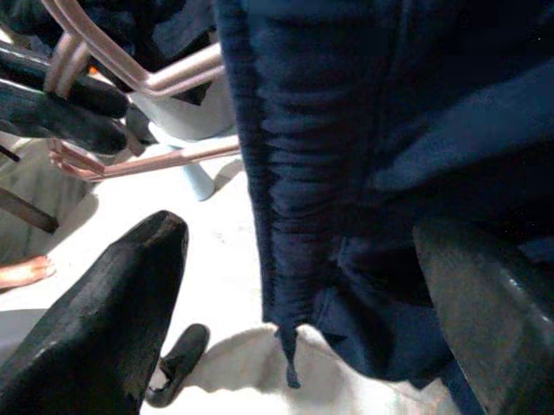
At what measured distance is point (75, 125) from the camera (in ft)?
0.530

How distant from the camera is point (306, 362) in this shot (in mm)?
680

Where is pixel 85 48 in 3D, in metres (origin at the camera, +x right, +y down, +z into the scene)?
(-0.075, -0.060, 0.135)

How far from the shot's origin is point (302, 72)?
0.248 ft

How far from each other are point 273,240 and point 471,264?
64 mm

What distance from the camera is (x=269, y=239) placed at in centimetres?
12.1

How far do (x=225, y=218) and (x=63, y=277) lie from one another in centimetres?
44.8

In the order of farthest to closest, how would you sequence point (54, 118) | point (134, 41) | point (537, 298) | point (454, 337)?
1. point (134, 41)
2. point (54, 118)
3. point (454, 337)
4. point (537, 298)

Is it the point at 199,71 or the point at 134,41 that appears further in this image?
the point at 134,41

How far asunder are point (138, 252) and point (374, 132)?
0.064 m

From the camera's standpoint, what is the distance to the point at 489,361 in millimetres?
69

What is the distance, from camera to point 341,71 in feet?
0.249

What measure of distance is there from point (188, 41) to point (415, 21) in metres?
0.416

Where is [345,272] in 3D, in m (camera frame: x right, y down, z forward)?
(0.029, 0.030, 0.149)

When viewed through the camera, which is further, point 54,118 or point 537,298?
point 54,118

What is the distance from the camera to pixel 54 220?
0.967 metres

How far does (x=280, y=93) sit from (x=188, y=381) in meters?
0.769

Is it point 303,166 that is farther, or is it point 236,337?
point 236,337

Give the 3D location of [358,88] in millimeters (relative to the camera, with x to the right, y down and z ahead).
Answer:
(19, -26, 80)

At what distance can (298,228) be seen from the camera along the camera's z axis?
0.113m

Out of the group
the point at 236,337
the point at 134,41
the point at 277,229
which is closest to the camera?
the point at 277,229

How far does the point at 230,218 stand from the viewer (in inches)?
34.09

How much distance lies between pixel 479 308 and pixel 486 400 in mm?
19
